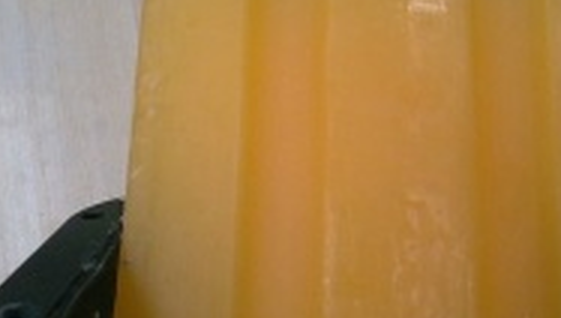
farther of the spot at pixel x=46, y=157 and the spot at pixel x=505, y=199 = spot at pixel x=46, y=157
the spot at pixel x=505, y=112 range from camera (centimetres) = 8
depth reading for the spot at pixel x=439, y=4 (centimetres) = 9
